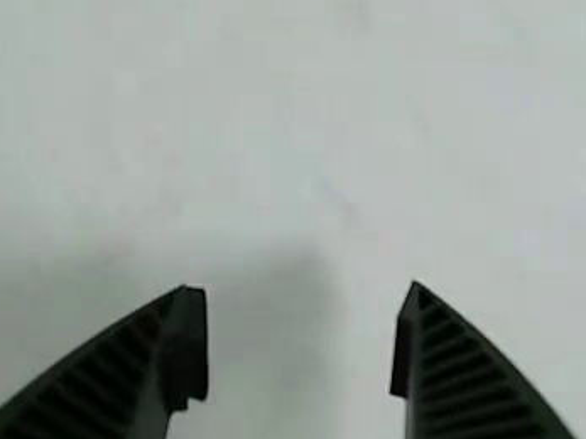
Query: please estimate depth for the point at <434, 59>
Options: 9 cm | 18 cm | 4 cm | 38 cm
Result: 18 cm
Query: Distance of the point at <397, 117> from the lens?
Options: 18 cm | 31 cm
Result: 18 cm
Query: Estimate depth: the point at <531, 51>.
Options: 49 cm | 79 cm | 30 cm | 18 cm
Result: 18 cm
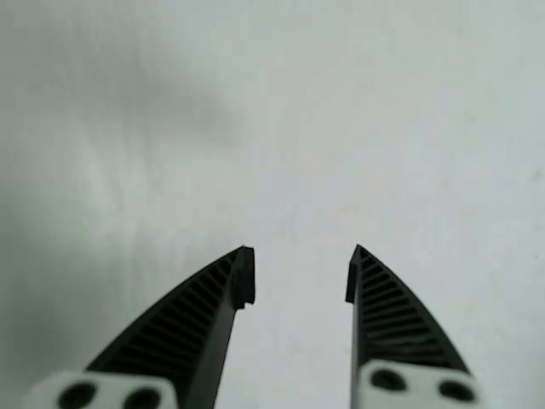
Query: please estimate depth for the point at <438, 151>
Options: 9 cm | 18 cm | 36 cm
Result: 18 cm
Query: Distance of the point at <218, 223> from the lens?
Options: 19 cm | 11 cm
Result: 19 cm
Query: Estimate depth: the point at <456, 195>.
Options: 40 cm | 9 cm | 19 cm
Result: 19 cm
